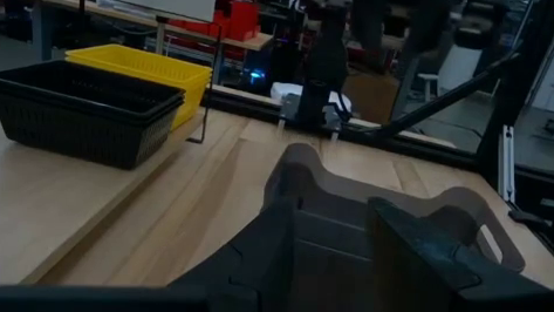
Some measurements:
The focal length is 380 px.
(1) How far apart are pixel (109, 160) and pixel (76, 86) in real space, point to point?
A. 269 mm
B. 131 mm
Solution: B
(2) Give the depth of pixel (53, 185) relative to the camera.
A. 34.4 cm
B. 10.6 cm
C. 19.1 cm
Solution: A
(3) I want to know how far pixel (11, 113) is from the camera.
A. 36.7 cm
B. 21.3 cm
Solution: A
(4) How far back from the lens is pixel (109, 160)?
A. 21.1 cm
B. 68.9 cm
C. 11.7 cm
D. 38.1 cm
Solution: D
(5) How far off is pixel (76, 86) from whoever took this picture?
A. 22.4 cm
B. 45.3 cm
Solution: B
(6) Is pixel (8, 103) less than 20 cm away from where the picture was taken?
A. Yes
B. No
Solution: B
